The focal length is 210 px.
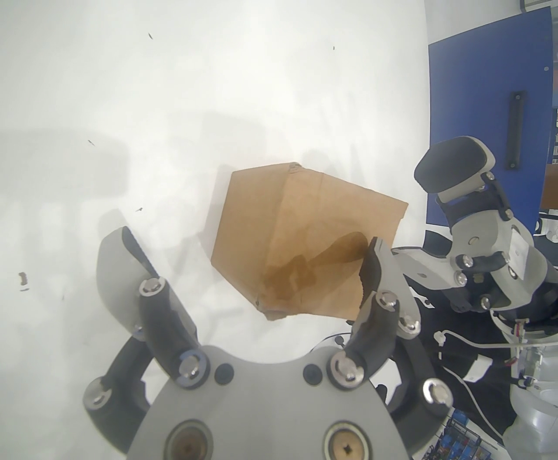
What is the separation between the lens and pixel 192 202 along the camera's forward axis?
0.16 m

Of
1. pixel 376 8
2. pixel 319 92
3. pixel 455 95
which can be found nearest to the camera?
pixel 319 92

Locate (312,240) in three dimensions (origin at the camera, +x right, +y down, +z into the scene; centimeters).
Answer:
(2.3, 0.5, 11.3)

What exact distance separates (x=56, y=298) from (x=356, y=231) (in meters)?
0.19

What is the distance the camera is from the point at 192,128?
0.15 meters

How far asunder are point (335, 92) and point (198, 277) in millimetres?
233

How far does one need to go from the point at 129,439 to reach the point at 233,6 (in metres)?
0.25

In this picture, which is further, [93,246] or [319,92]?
[319,92]

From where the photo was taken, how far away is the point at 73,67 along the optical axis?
109 millimetres

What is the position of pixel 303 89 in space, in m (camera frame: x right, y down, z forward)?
(0.031, -0.135, 0.197)

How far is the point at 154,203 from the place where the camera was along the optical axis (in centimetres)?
14.6

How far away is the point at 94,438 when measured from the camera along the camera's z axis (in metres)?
0.14

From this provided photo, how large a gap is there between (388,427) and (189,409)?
5.0 cm

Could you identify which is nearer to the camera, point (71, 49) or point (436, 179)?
point (71, 49)

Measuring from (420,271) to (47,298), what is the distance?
0.777 ft

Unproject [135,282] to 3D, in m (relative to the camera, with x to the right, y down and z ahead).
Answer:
(-0.051, 0.020, 0.076)

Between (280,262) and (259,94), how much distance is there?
0.490 ft

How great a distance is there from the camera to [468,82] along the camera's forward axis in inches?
14.50

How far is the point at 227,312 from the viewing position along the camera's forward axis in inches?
7.64

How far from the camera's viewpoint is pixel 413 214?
0.37m

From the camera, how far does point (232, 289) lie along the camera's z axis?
0.19 m

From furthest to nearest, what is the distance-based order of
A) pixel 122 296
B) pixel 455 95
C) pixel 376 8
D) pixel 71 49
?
pixel 455 95 → pixel 376 8 → pixel 71 49 → pixel 122 296

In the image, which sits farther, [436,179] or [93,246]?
[436,179]
